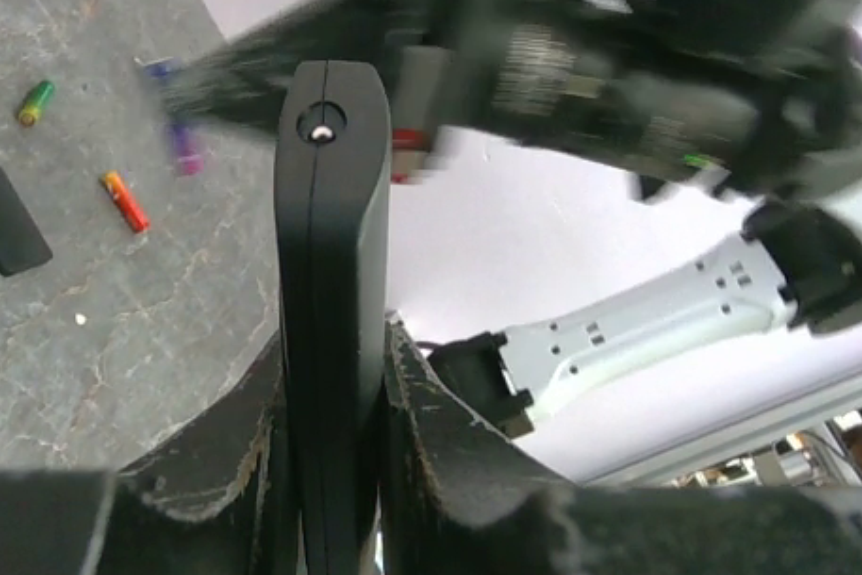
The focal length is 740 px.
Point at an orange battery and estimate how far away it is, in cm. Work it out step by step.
Pixel: (110, 180)
Edge pixels: (107, 174), (144, 231)
Span in pixels = √((144 - 107)² + (231 - 174)²) = 68 px
Real span ≈ 4.3 cm
Distance = focal length · real span / span in pixels = 740 · 4.3 / 68 = 46.8 cm
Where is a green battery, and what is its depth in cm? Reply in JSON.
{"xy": [40, 95], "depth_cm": 44.6}
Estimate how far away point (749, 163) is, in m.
0.28
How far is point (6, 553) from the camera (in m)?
0.03
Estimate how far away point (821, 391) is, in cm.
81.1
